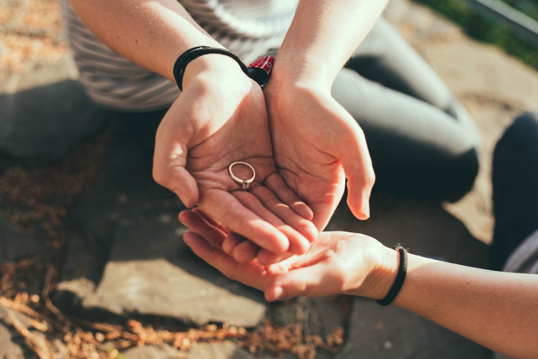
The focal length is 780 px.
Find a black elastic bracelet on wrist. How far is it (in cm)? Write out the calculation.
Location: (197, 54)
Edges: (173, 66), (238, 56)
Size in pixels = √((238 - 173)² + (66 - 56)²) = 66 px
Actual size ≈ 5.2 cm
Distance = focal length × actual size / size in pixels = 780 × 5.2 / 66 = 61.5 cm
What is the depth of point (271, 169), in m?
0.625
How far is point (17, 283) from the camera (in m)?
0.739
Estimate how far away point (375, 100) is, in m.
0.820
